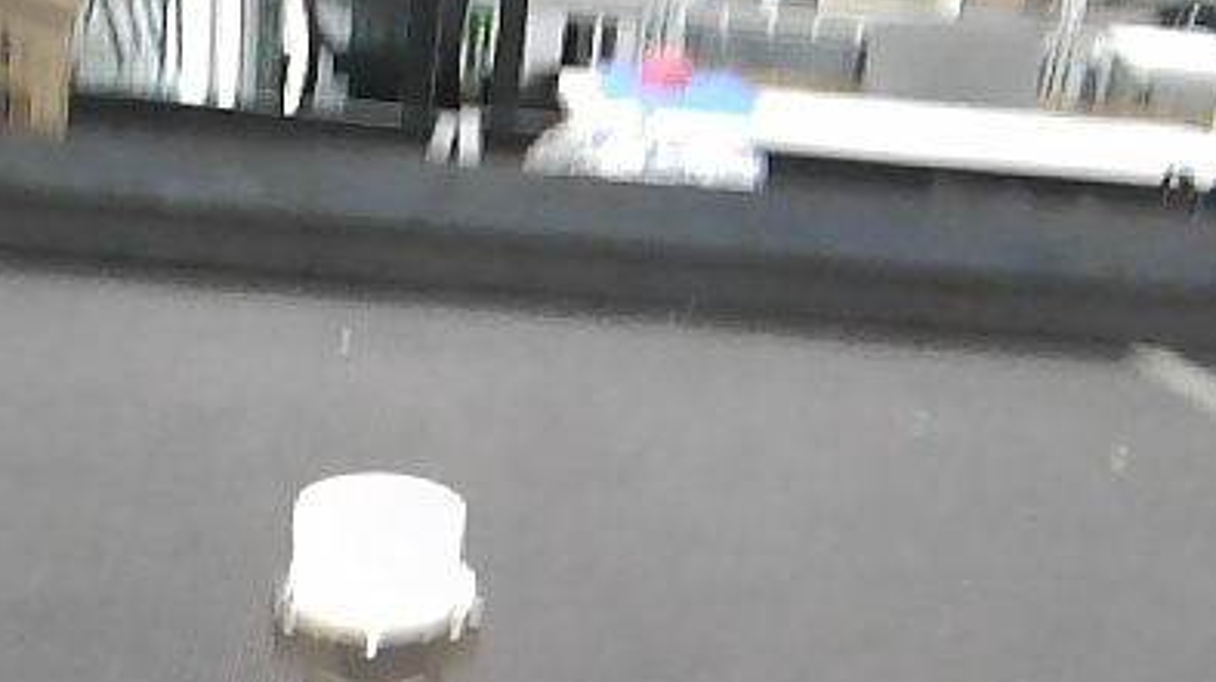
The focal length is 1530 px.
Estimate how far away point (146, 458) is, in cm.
65.3
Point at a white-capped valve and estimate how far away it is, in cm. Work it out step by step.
Pixel: (374, 578)
Edges: (288, 564), (467, 564)
Span in the image = 467 − 288 = 179 px
Physical span ≈ 4.1 cm
Depth = focal length × physical span / span in the image = 1530 × 4.1 / 179 = 35.0 cm
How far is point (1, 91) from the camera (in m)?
1.021
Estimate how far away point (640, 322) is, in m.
0.932
